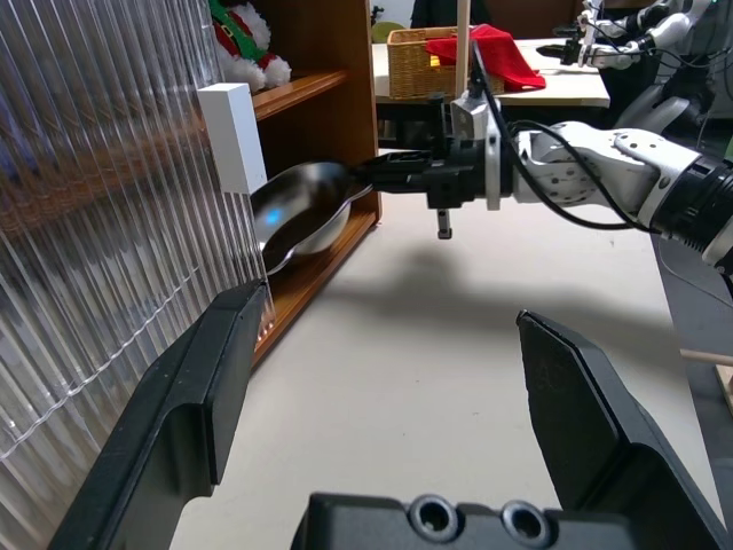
Input: How far off is point (189, 437) from point (50, 104)? Use centimetres.
Output: They're about 16 cm apart.
Input: How far off is point (444, 194) from point (578, 425)? Use centimetres.
Output: They're about 29 cm apart.
Input: How far off is point (339, 319) from point (621, 453)? Use centimetres.
Output: They're about 30 cm apart.
